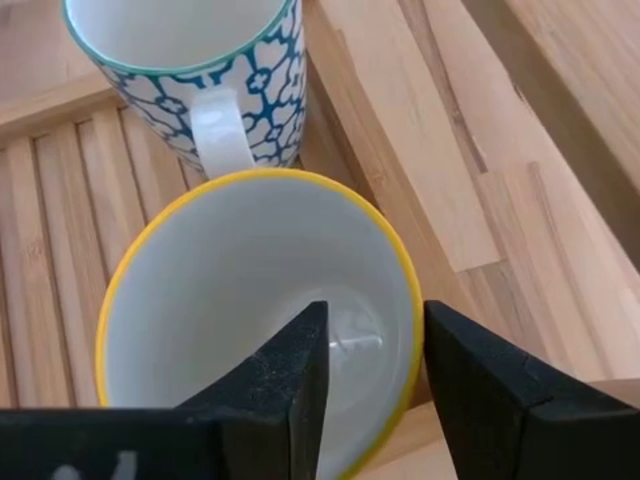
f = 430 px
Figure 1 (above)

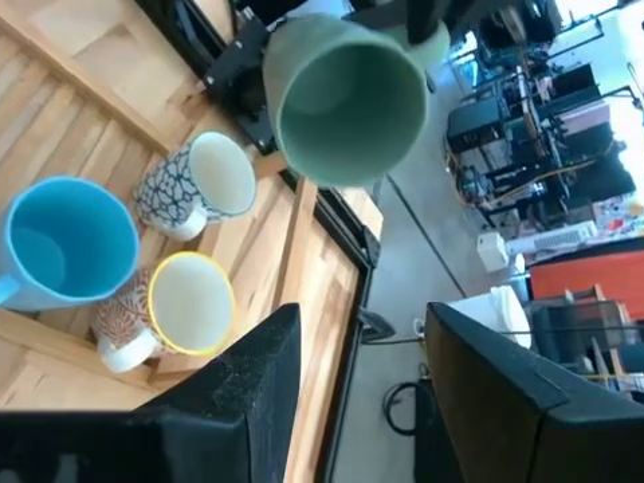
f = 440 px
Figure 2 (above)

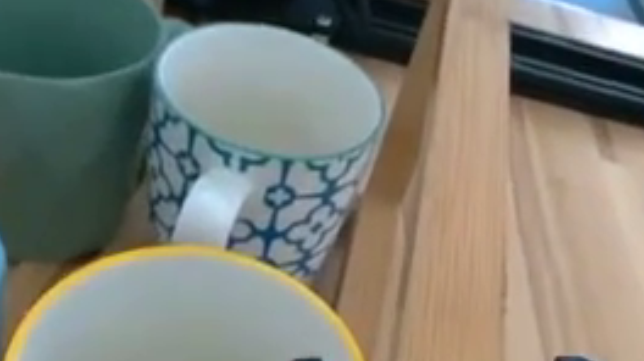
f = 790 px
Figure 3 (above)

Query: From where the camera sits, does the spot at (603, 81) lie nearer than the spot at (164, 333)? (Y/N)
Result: N.
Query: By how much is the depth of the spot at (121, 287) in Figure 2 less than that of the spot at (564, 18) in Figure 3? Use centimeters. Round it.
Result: 35 centimetres.
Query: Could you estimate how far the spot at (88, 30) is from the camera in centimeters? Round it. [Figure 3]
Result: Around 34 centimetres.
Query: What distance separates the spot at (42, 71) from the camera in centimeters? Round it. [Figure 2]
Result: Around 41 centimetres.
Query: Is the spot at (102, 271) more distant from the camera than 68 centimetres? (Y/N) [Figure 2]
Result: N.
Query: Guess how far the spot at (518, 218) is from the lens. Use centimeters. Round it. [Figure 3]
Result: Around 46 centimetres.
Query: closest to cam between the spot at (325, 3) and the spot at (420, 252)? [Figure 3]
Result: The spot at (420, 252).
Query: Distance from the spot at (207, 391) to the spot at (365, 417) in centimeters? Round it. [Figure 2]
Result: Around 268 centimetres.
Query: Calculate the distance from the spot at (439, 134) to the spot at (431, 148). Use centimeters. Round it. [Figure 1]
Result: Around 1 centimetre.
